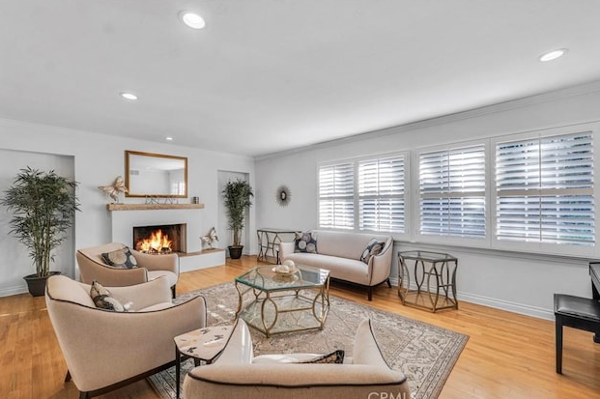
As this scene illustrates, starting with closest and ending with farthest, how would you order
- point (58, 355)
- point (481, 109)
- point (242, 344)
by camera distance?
1. point (242, 344)
2. point (58, 355)
3. point (481, 109)

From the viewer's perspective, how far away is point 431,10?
167cm

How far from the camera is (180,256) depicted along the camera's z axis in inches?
205

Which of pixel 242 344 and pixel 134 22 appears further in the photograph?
pixel 134 22

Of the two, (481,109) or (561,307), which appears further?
(481,109)

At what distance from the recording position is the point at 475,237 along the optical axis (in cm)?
352

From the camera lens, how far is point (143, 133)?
4.53 metres

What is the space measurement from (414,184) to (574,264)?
196cm

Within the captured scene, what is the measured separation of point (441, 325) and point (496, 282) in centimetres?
112

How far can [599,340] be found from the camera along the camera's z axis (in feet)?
8.18

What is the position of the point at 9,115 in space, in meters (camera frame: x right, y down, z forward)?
(-3.88, -1.12, 3.53)

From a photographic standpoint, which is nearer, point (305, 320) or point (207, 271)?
point (305, 320)

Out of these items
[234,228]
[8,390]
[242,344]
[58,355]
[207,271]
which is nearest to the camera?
[242,344]

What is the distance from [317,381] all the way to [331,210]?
4.51m

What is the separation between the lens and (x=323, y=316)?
9.75ft

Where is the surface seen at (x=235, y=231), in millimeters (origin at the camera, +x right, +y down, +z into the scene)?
(-1590, 786, 6493)

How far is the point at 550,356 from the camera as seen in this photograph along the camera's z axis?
2298mm

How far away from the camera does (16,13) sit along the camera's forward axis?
166cm

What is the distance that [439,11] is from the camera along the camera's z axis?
5.52ft

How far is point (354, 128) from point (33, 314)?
5.02 m

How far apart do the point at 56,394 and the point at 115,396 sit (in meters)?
0.42

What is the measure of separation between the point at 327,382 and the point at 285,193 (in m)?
5.47

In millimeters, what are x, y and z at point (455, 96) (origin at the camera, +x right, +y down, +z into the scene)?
(1784, -1185, 3043)
